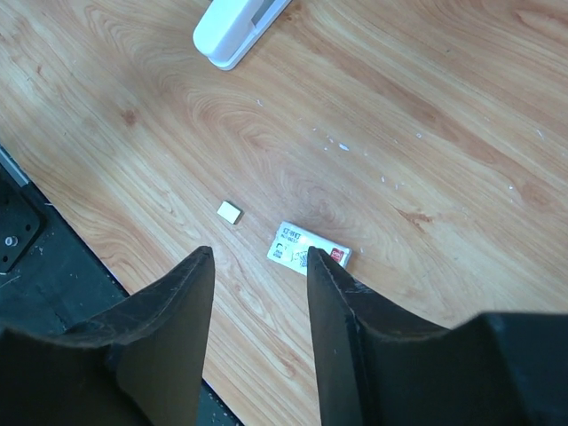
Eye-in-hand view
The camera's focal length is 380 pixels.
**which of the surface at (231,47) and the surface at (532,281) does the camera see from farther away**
The surface at (231,47).

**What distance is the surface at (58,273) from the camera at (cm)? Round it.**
About 34 centimetres.

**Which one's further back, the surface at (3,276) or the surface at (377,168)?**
The surface at (3,276).

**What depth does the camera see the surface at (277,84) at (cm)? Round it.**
About 31 centimetres.

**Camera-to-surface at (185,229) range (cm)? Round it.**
About 32 centimetres.

